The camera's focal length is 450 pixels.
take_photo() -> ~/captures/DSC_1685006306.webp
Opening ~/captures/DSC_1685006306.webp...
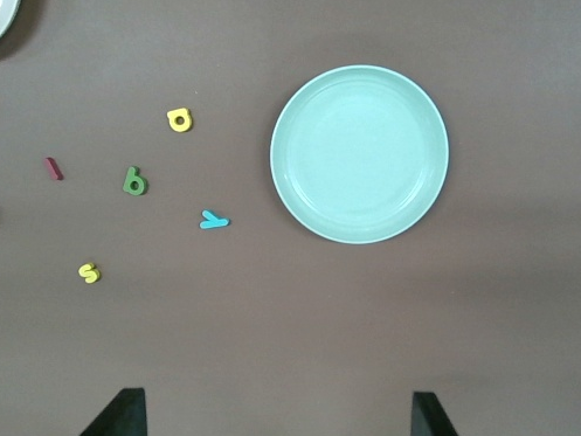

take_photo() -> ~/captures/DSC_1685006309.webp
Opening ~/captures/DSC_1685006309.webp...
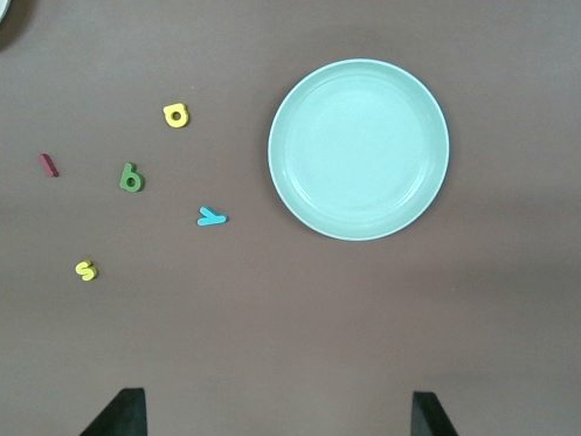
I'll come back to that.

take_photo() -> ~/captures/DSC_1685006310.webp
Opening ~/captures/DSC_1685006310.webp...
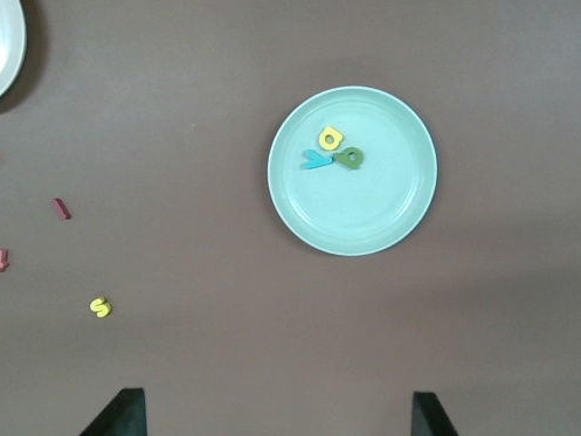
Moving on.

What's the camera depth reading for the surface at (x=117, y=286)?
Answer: 0.606 metres or so.
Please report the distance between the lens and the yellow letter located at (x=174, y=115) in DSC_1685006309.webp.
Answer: The depth is 0.532 metres.
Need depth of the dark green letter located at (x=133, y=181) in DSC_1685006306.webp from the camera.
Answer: The depth is 0.560 metres.
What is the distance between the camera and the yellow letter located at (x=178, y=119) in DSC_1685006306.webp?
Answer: The camera is 0.539 metres from the yellow letter located at (x=178, y=119) in DSC_1685006306.webp.
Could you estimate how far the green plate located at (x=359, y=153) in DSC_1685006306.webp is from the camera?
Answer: 0.526 metres or so.
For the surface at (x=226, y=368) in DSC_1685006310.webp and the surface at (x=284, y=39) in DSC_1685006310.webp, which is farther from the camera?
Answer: The more distant is the surface at (x=226, y=368) in DSC_1685006310.webp.
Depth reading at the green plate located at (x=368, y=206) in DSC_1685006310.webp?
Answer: Somewhere near 0.560 metres.
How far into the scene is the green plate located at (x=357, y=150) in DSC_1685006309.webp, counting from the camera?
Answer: Maybe 0.519 metres.
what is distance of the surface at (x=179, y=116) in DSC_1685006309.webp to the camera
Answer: That's 0.531 metres.
